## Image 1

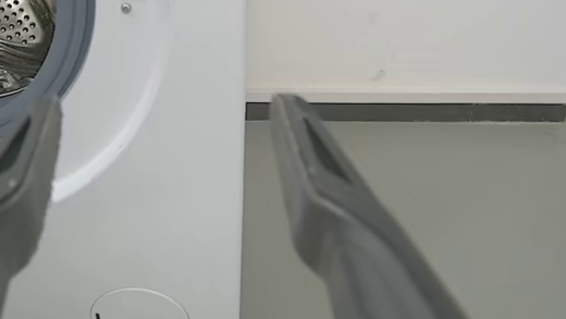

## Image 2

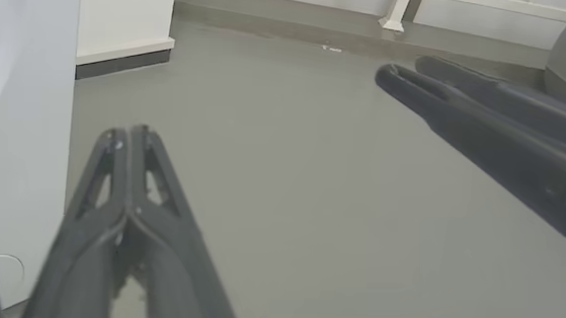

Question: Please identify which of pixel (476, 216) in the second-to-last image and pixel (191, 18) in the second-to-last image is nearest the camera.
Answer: Pixel (191, 18) in the second-to-last image.

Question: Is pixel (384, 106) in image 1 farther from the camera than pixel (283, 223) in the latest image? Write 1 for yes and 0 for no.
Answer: 1

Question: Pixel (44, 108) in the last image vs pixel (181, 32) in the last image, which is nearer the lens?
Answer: Pixel (44, 108) in the last image.

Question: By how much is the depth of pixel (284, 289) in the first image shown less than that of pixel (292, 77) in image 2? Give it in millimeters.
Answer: 550 mm.

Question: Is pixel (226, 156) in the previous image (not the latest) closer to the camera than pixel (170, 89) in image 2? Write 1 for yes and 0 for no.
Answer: 1

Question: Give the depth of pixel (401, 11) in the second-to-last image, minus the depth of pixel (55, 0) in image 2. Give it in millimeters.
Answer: 664 mm.

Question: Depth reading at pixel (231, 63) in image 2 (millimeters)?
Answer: 1358 mm.

